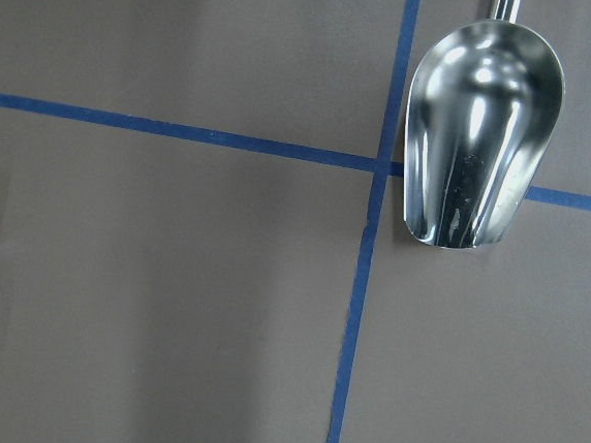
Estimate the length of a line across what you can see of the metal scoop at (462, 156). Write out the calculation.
Actual span ~ 17.1 cm
Endpoints: (430, 243), (516, 15)
Span in the image = sqrt((516 - 430)**2 + (243 - 15)**2) = 244 px
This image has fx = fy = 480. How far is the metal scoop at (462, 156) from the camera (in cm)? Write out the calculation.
Distance = focal length * actual span / span in the image = 480 * 17.1 / 244 = 33.6 cm
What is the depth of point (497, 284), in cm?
34.0
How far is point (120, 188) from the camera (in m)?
0.349
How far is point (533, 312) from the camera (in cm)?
33.9
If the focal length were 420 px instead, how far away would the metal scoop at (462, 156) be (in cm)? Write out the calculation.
Distance = focal length * actual span / span in the image = 420 * 17.1 / 244 = 29.4 cm
